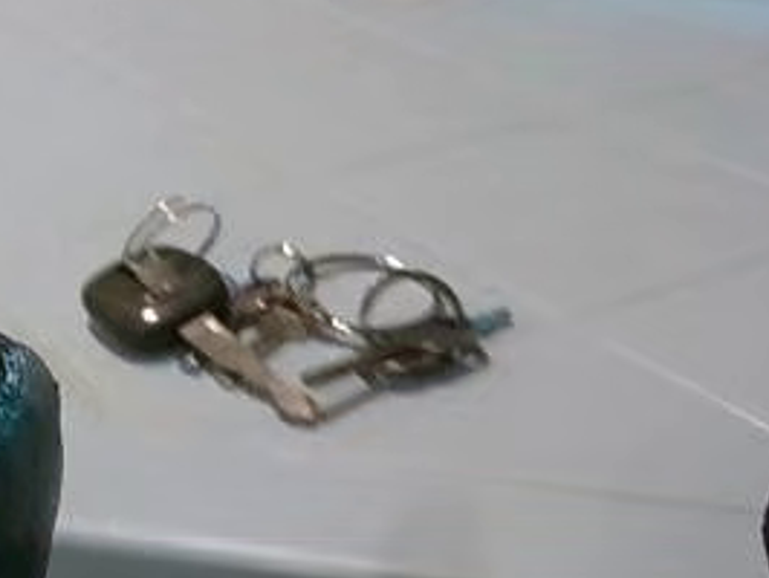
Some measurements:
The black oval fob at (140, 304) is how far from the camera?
29 cm
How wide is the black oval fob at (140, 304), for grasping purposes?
3 cm
